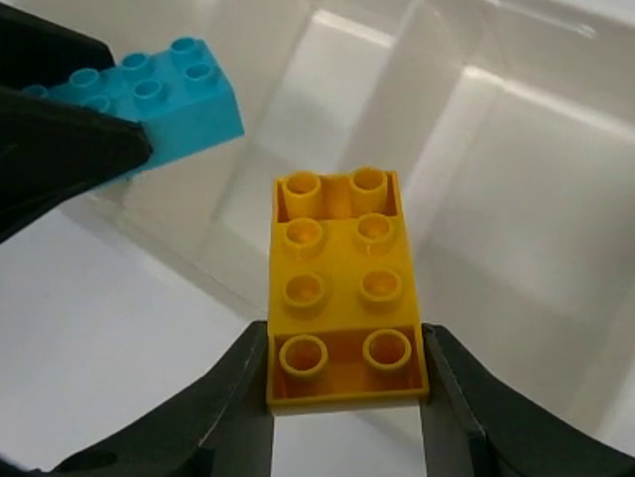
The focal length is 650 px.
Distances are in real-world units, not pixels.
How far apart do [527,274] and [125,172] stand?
165 millimetres

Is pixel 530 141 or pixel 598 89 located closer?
pixel 598 89

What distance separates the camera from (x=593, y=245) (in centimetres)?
25.6

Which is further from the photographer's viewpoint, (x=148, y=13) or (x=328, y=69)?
(x=148, y=13)

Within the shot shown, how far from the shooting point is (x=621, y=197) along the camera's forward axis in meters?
0.25

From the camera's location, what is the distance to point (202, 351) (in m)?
0.34

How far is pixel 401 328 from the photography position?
0.13 meters

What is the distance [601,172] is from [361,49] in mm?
127

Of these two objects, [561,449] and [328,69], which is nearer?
[561,449]

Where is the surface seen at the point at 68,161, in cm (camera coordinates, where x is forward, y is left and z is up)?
(18.3, 6.9, 2.1)

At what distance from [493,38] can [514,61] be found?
0.75 inches

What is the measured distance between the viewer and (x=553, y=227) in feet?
0.86

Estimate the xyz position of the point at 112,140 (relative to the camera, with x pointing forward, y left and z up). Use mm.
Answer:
(187, 58, 28)

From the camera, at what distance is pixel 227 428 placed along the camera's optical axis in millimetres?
88

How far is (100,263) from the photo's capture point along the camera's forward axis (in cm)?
38.1

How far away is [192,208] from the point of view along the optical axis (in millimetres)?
318

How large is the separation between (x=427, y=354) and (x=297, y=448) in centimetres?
20.2

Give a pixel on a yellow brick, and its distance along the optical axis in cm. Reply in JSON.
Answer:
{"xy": [342, 272], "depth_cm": 14.4}
